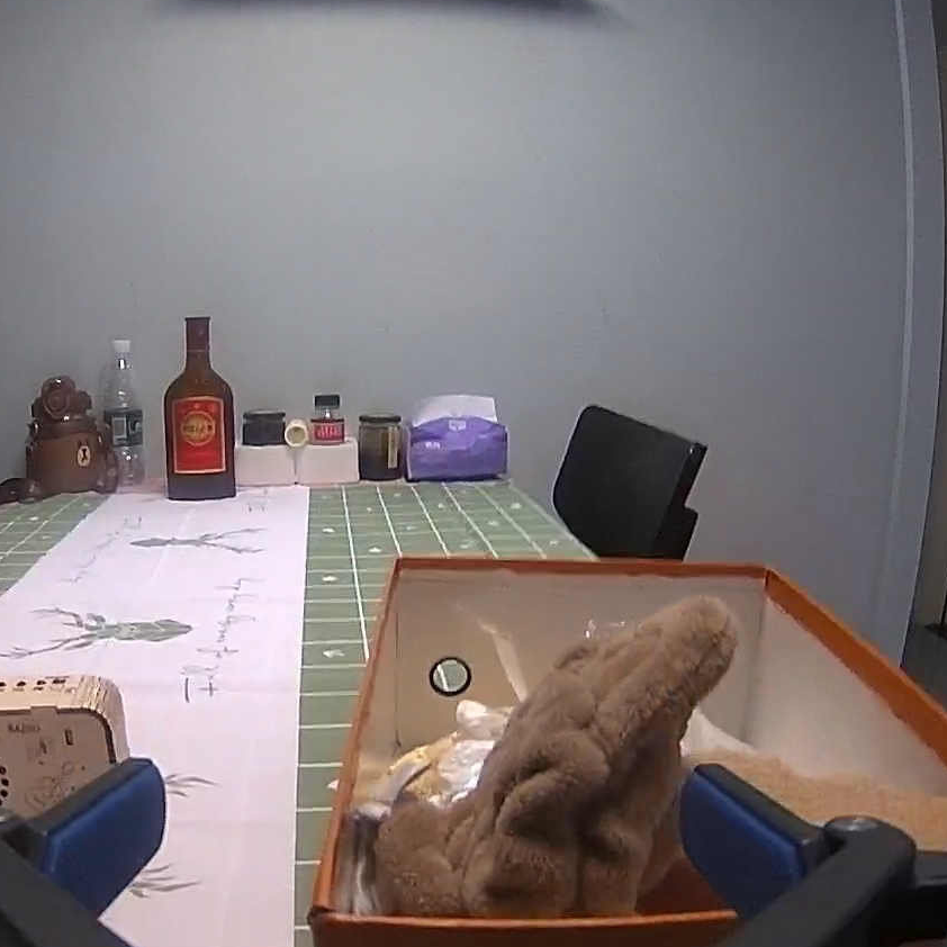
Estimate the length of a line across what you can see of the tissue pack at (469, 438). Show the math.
Real span ~ 15.2 cm
Opposite edges: (407, 438), (508, 438)
Apparent span = 508 - 407 = 101 px
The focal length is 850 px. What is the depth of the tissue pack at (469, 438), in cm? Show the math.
Distance from the camera = focal length * real span / apparent span = 850 * 15.2 / 101 = 127.9 cm
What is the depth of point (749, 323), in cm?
136.0
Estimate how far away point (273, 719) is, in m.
0.52
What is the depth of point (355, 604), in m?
0.73
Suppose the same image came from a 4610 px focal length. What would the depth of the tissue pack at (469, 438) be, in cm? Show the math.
Distance from the camera = focal length * real span / apparent span = 4610 * 15.2 / 101 = 693.8 cm
